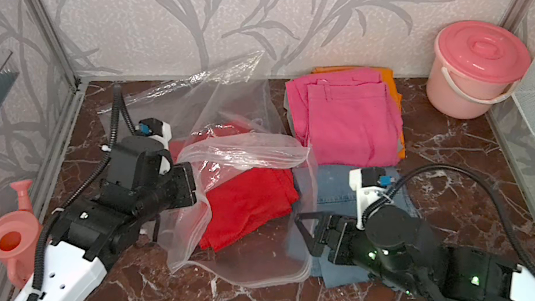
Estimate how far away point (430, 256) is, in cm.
50.7
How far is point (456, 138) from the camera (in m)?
1.104
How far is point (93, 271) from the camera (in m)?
0.482
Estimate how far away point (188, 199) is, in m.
0.662
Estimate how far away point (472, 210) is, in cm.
96.9
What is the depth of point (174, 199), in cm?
65.9
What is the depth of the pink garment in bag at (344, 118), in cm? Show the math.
Real size ≈ 27.2 cm
Endpoints: (290, 125), (398, 111)
Size in pixels = √((398 − 290)² + (125 − 111)²) = 109 px
Focal length ≈ 430 px
Depth = focal length × real size ÷ size in pixels = 430 × 27.2 ÷ 109 = 107.3 cm
